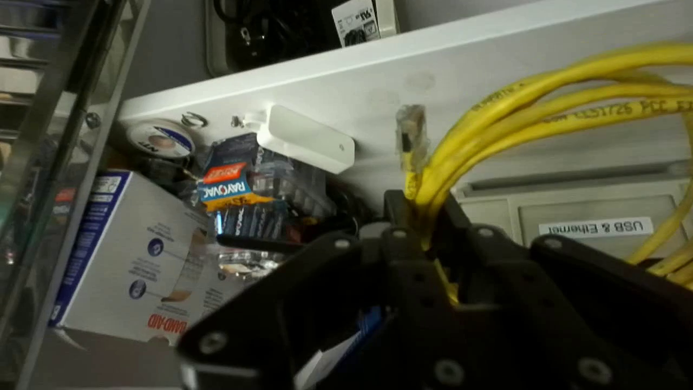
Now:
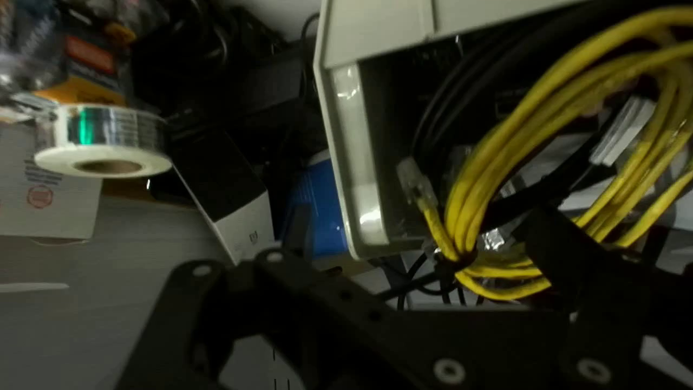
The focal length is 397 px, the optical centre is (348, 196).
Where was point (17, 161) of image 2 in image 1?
[201, 293]
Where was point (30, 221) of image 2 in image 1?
hidden
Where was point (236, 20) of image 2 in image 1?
[362, 208]
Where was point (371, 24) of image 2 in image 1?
hidden
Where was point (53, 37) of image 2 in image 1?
[283, 226]
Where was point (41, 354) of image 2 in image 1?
out of view
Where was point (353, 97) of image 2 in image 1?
hidden
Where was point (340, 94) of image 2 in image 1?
hidden
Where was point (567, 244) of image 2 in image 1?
on the gripper
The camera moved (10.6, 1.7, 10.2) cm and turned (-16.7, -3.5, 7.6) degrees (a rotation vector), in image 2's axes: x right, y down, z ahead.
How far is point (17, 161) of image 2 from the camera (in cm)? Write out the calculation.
Same point in image 1: (201, 293)
Lens distortion: small
Without the rotation = (201, 293) rotated by (16.7, 3.5, -7.6) degrees = (238, 191)
Disparity in x = 238 - 17 = 221 px
Pixels from centre = 238 - 348 = -110 px
Depth = (focal length · move right - pixels from centre · move ahead) / disparity = (397 · 10.6 - (-110) · 10.2) / 221 = (4208.2 - (-1122)) / 221 = 5330.2 / 221 = 24.1 cm
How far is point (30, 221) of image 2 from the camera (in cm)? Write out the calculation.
Same point in image 1: hidden, so can't triangulate
Depth by eye ≈ 24.7 cm
